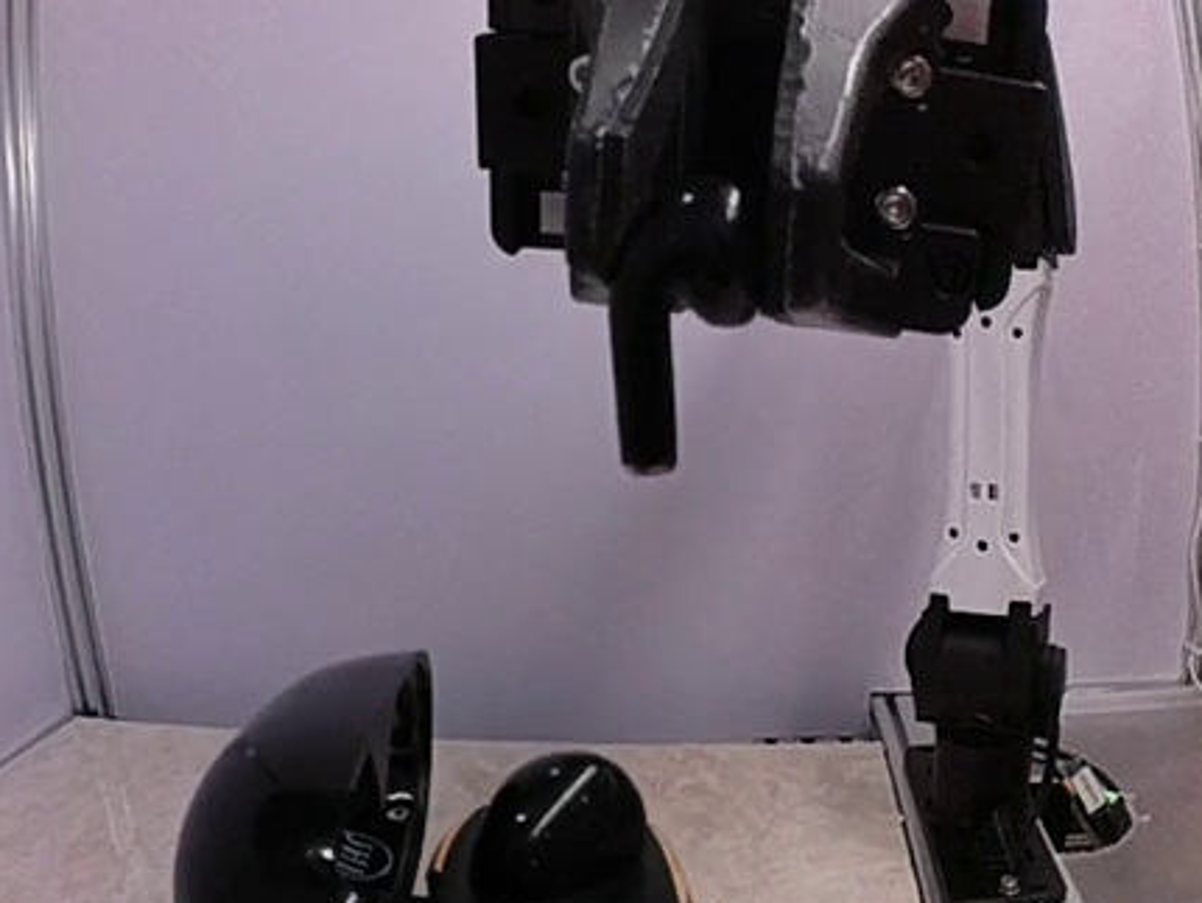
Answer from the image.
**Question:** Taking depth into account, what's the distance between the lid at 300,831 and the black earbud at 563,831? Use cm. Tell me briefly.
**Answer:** Going straight from the lid at 300,831 to the black earbud at 563,831 covers 2.5 centimeters.

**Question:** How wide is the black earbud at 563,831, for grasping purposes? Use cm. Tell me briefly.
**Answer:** The black earbud at 563,831 is approximately 1.5 centimeters in width.

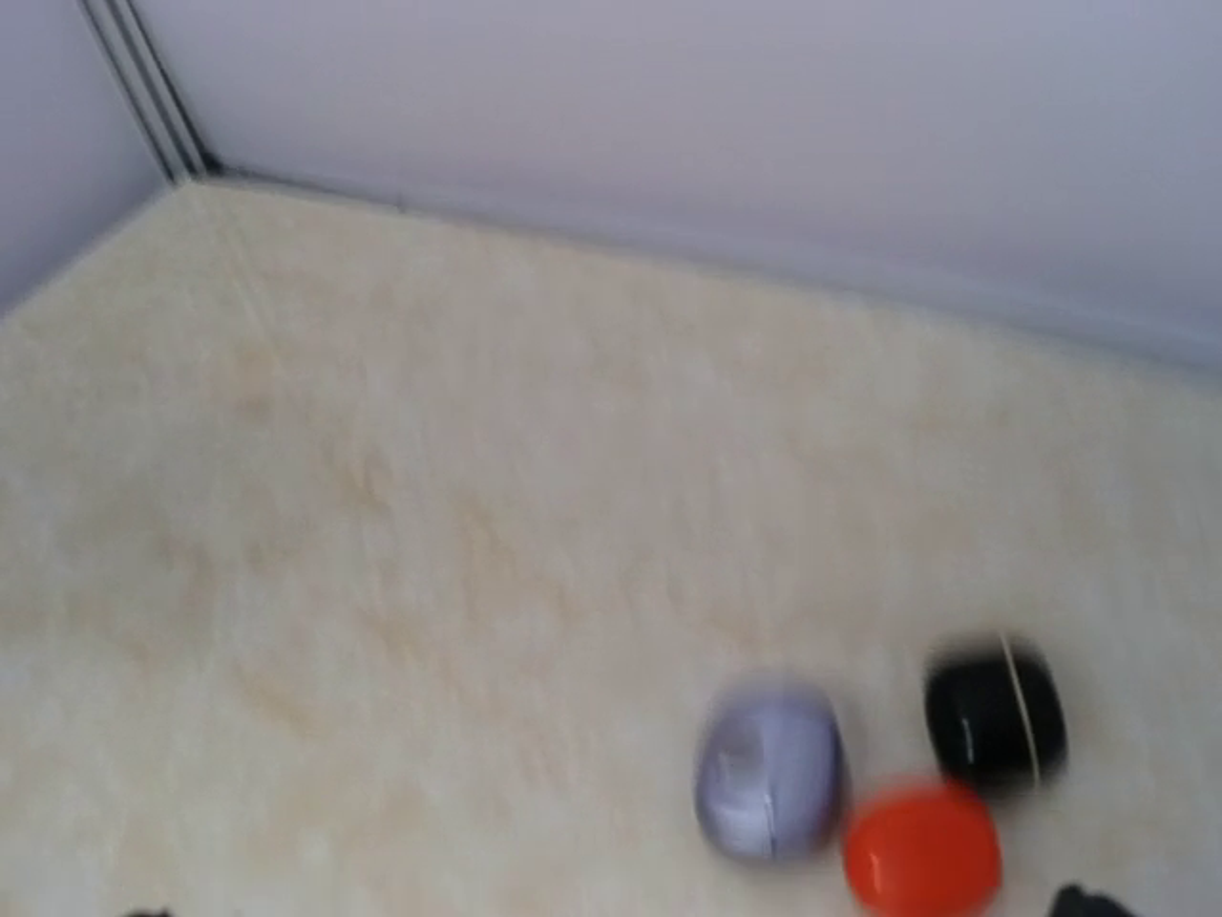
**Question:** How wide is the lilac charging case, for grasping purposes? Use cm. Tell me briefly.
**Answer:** The lilac charging case is approximately 4.8 centimeters in width.

